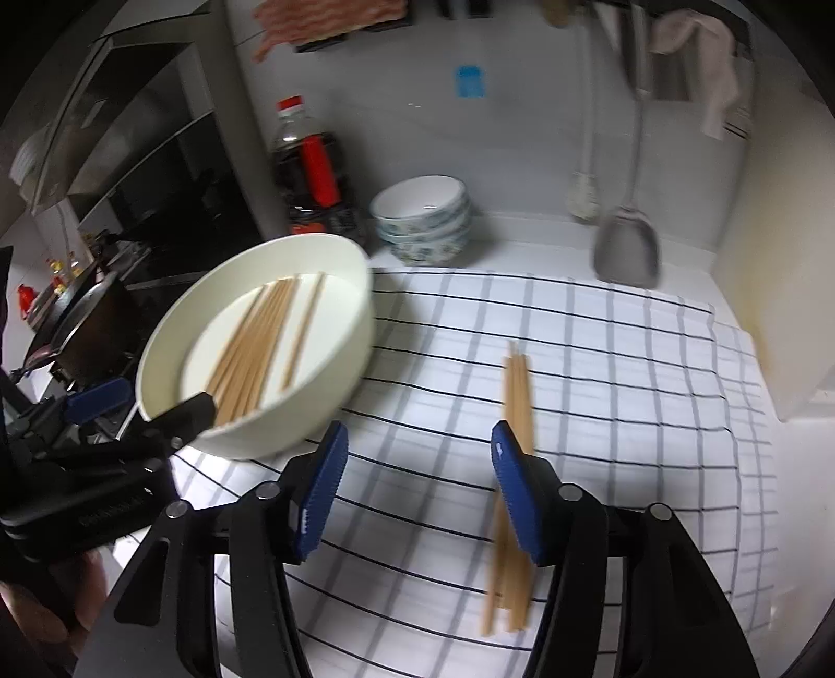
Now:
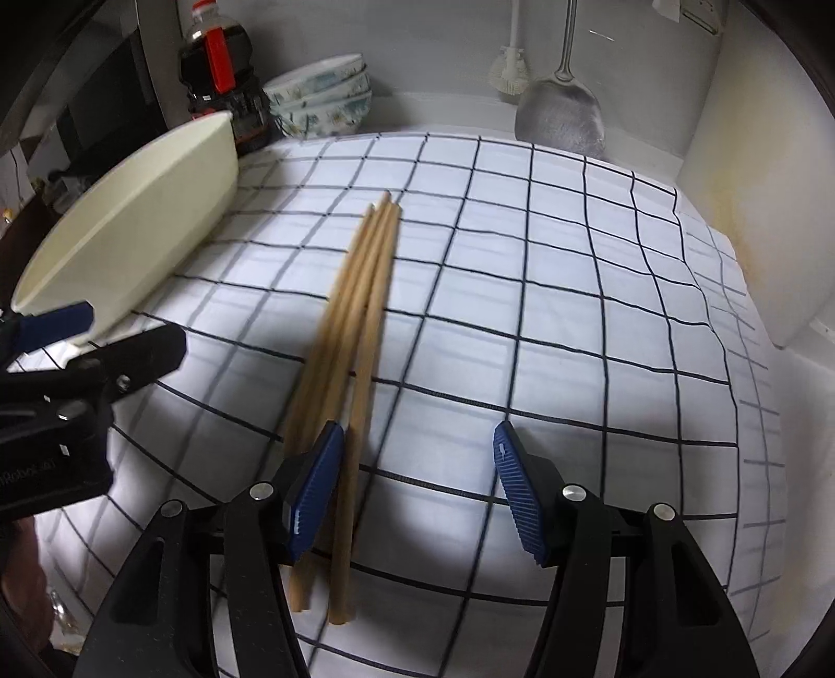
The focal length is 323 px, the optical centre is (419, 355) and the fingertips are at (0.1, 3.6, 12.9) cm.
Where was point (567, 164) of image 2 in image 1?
[635, 300]
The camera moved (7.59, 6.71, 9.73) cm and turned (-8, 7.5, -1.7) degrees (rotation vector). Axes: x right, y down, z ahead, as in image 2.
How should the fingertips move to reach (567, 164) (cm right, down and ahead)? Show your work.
In image 1: (635, 300)
Lens distortion: too large to triangulate
Estimated depth ~ 21.8 cm
Right of the camera ~ 12.6 cm
Down from the camera ~ -16.4 cm
From the fingertips = (right, down, depth) - fingertips = (12.6, -16.4, 21.8) - (0.1, 3.6, 12.9) = (12.5, -20.0, 8.9) cm
Between the fingers? no
